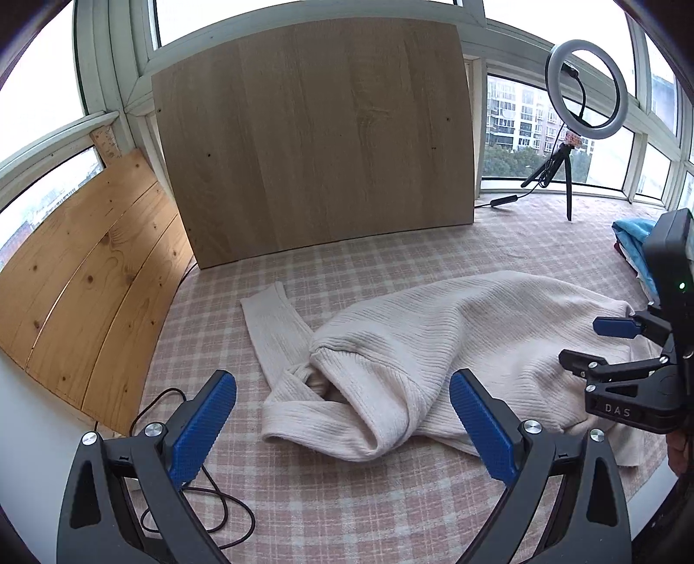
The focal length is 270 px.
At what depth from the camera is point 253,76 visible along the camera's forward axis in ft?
0.950

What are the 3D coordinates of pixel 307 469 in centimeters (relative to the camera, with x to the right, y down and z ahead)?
(-3.3, 16.3, 21.5)

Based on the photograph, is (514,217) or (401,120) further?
(514,217)

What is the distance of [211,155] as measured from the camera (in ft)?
1.160

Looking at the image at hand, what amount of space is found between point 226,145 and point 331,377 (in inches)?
14.88

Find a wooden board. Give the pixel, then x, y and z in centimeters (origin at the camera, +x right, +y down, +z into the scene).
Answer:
(312, 143), at (-4.5, -23.7, 36.4)

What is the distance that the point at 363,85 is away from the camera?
0.315 metres

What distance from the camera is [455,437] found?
0.676 feet

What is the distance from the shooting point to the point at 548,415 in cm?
18.0

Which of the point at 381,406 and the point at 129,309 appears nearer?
the point at 381,406

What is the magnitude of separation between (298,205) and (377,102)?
0.707 feet

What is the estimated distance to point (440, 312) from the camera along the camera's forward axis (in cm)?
27.0

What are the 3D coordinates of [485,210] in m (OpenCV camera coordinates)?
(0.299, -0.182, 0.482)

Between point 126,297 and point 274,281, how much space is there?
0.240 m

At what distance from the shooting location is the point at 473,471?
188 mm

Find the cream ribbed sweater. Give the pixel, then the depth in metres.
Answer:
(456, 343), 0.246 metres

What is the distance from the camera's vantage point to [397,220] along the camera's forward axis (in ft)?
1.443

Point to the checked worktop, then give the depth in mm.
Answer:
[347,512], 181 mm

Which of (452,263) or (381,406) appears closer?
(381,406)

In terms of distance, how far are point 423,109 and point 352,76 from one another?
0.411 ft
